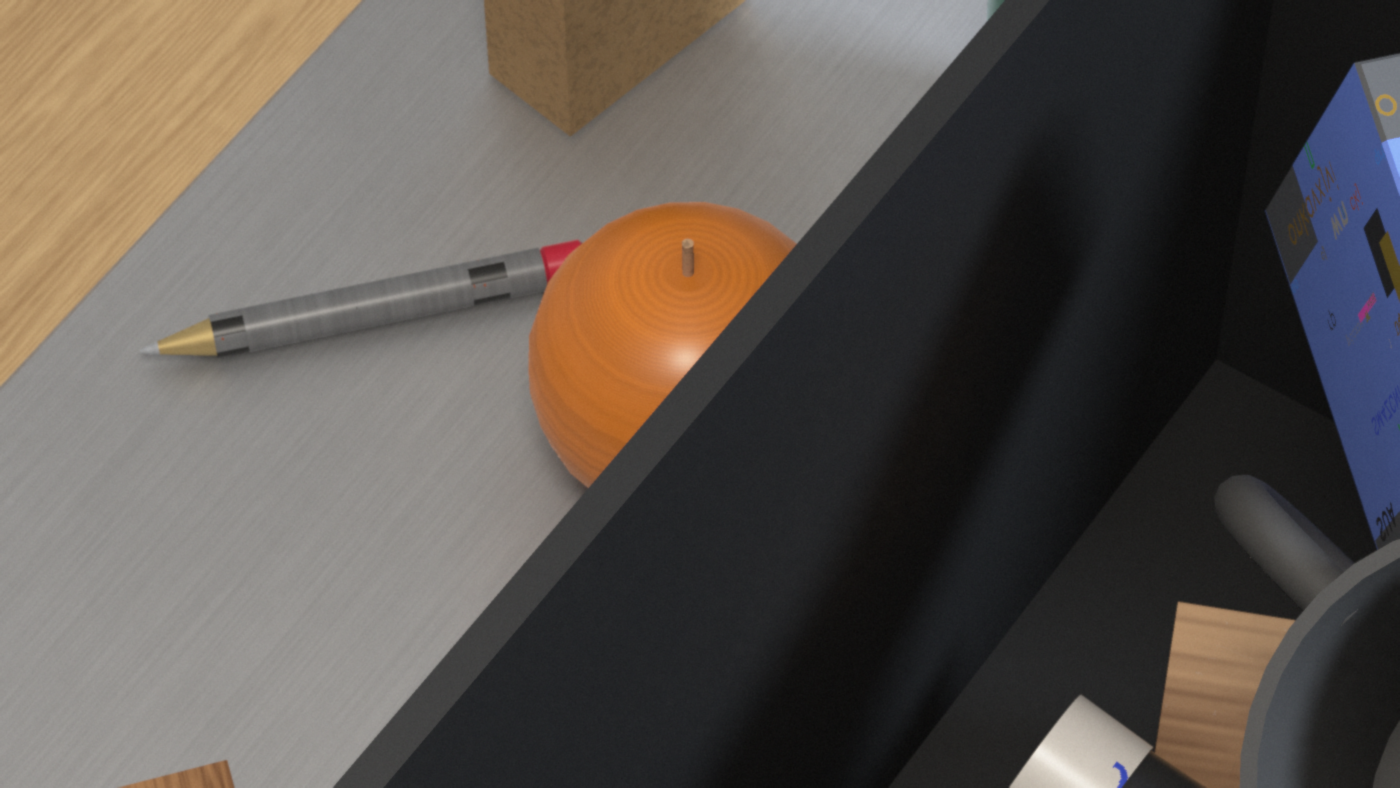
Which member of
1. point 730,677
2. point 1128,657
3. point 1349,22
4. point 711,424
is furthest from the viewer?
point 1128,657

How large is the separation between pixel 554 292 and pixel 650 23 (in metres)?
0.112

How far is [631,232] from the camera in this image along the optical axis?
3.001ft

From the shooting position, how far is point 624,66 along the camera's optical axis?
100.8 centimetres

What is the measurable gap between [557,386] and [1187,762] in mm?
165

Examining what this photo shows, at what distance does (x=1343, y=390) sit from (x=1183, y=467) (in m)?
0.179

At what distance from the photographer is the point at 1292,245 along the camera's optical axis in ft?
2.563

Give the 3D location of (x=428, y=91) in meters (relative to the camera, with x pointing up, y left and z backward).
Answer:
(0.073, 0.065, -1.018)

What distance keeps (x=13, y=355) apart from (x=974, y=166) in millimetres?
1108

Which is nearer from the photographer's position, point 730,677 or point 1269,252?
point 730,677

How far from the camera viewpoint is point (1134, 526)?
0.940 m

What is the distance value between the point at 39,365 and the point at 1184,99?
0.931 feet

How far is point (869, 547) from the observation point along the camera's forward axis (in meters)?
0.807

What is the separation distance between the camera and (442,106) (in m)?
1.015

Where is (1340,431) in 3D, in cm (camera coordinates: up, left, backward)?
(-0.7, -11.8, -77.7)

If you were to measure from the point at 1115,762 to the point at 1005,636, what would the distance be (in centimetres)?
12.6

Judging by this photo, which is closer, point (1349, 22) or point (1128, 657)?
point (1349, 22)

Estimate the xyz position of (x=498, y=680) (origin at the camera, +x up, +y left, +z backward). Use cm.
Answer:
(-4.6, 3.2, -67.2)

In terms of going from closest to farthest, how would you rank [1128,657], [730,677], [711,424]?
1. [711,424]
2. [730,677]
3. [1128,657]

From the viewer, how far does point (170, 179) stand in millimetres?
1862

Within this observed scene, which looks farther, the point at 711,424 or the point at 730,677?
the point at 730,677

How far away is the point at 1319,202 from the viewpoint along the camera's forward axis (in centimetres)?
76.2

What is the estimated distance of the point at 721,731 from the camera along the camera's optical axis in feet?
2.569
